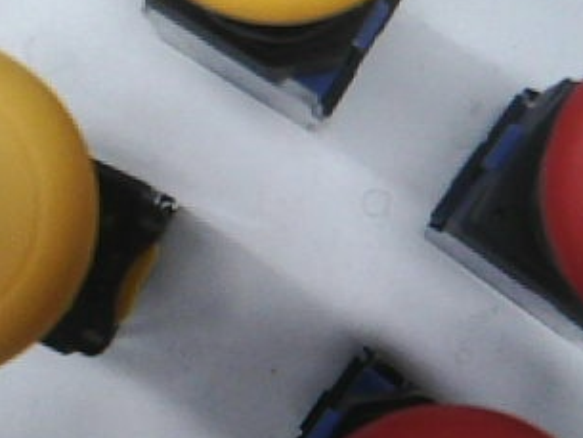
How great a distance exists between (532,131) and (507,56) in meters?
0.045

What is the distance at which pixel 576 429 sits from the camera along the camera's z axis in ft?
0.568

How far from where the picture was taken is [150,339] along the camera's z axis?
172 mm

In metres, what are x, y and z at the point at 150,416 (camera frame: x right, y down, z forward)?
(-0.026, 0.036, 0.172)

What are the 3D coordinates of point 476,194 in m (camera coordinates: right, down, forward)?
(0.029, -0.004, 0.145)

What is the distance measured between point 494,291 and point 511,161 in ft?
0.141

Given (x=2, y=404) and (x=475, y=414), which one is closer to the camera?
(x=475, y=414)

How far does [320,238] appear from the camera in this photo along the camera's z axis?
17.4cm

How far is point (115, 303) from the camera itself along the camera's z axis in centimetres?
13.5

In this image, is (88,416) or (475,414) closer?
(475,414)

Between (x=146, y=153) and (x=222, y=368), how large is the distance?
0.138 feet

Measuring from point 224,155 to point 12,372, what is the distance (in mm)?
55

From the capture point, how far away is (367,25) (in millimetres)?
147

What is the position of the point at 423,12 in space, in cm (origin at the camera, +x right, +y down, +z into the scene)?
(2.5, -3.9, 17.7)

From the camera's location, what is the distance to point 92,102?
0.575 ft

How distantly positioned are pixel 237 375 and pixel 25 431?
0.040 meters

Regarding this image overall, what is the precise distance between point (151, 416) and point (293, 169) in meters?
0.052

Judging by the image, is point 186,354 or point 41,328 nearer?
point 41,328

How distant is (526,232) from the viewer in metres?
0.133

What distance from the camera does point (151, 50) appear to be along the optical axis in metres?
0.176

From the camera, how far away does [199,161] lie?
17.5cm
